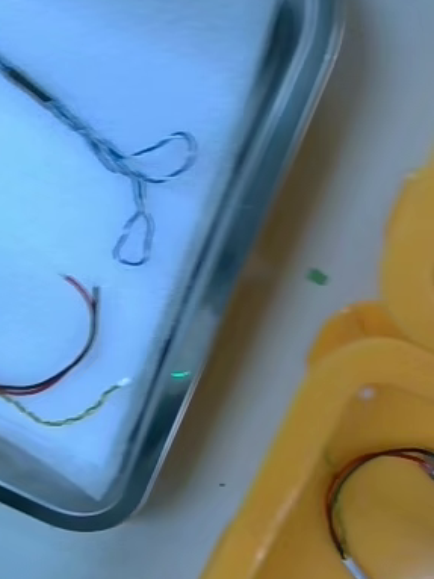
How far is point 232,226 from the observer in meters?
0.21

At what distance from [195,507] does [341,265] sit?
0.14 meters

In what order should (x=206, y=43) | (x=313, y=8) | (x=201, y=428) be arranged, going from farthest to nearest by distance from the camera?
(x=201, y=428)
(x=206, y=43)
(x=313, y=8)

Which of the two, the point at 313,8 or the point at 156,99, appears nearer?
the point at 313,8

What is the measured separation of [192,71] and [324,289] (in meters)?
0.10

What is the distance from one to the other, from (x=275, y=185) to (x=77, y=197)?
87mm

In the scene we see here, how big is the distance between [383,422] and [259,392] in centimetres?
5.5

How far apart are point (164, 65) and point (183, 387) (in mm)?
121

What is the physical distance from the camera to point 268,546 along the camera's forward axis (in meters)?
0.21

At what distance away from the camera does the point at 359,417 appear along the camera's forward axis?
0.25m

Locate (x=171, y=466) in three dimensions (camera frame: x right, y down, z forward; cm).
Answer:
(-2.2, 8.6, 28.2)

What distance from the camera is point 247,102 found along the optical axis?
8.84 inches

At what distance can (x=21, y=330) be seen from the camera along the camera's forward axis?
0.27 metres

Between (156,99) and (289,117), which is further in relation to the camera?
(156,99)

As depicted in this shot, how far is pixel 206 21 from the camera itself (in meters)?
0.22

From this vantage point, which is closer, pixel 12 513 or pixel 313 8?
pixel 313 8

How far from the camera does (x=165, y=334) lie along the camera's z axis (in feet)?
0.83

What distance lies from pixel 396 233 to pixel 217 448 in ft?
0.48

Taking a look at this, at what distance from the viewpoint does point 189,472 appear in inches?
11.08

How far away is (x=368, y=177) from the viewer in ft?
0.77

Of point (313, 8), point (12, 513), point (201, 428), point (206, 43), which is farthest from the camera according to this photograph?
point (12, 513)

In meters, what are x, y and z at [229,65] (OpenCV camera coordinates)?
(0.004, -0.080, 0.224)

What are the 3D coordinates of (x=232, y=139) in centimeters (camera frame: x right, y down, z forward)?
(0.6, -5.5, 22.9)
